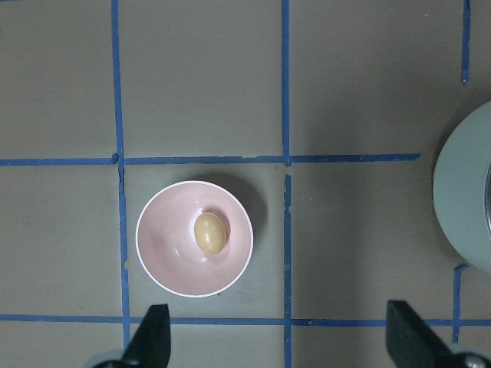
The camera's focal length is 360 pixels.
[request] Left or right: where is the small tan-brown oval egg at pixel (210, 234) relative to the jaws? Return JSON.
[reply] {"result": "left"}
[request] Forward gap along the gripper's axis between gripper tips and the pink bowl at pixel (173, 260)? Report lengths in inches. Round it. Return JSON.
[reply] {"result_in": 13}
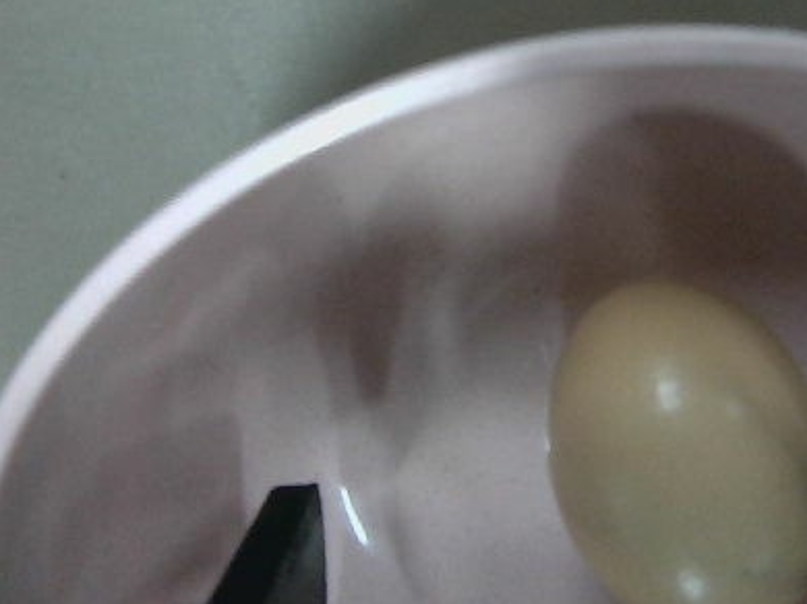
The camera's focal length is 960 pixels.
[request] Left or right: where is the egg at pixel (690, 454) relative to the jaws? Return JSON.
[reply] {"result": "right"}
